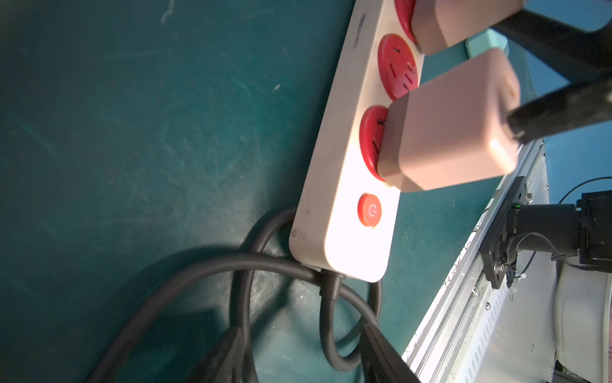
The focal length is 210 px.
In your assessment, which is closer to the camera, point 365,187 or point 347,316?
point 365,187

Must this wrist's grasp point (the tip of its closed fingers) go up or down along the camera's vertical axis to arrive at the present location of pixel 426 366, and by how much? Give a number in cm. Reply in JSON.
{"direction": "down", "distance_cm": 9.4}

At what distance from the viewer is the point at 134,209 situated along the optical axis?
0.267 ft

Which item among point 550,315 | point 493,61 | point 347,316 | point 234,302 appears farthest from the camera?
point 550,315

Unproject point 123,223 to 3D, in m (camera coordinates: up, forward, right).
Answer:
(-0.007, 0.080, -0.067)

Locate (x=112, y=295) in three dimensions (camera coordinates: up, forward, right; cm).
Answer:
(-3.1, 7.8, -7.0)

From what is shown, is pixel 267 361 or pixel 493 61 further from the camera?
pixel 267 361

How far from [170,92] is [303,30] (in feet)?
0.268

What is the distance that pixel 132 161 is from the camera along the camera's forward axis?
8.1 centimetres

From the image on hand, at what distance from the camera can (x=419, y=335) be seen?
0.196 meters

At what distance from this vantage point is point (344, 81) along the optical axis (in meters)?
0.117

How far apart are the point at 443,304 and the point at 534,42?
0.218m

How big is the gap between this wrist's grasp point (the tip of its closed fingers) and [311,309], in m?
0.035

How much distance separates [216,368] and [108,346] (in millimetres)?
46

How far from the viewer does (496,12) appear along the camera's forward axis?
0.328 feet

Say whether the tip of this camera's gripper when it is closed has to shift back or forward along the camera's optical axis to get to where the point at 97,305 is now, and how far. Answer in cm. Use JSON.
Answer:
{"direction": "back", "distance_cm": 1.9}

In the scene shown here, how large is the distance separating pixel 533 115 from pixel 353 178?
0.198ft

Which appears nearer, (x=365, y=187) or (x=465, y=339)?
(x=365, y=187)

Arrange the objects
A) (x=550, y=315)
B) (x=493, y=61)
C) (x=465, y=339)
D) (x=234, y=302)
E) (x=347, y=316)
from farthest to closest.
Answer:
1. (x=550, y=315)
2. (x=465, y=339)
3. (x=347, y=316)
4. (x=234, y=302)
5. (x=493, y=61)

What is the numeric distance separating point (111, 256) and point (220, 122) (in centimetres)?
6.5

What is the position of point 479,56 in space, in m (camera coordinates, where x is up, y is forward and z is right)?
(0.051, 0.080, 0.066)

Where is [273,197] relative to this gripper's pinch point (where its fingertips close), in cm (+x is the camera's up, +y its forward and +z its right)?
(5.3, 1.7, -1.5)

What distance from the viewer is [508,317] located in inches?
13.10

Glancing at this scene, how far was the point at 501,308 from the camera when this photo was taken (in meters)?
0.314

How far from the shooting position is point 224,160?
0.325 feet

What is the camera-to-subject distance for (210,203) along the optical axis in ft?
0.314

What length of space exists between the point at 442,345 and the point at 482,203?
173 mm
